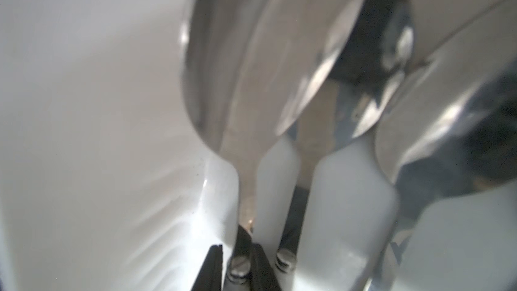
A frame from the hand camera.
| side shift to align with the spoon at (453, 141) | 6 centimeters right |
